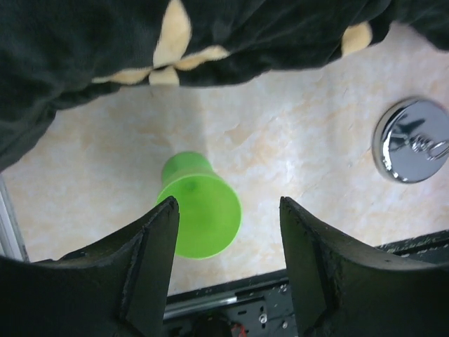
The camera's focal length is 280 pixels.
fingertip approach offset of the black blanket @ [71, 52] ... 12.4 cm
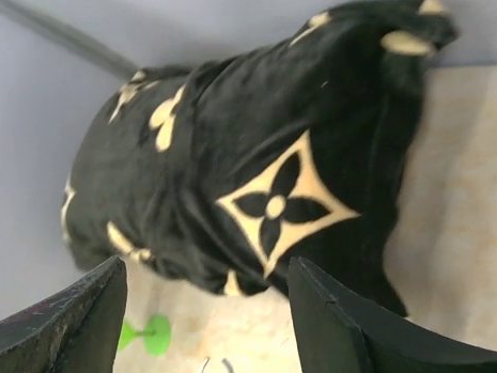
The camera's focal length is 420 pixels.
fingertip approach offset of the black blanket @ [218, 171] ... 26.2 cm
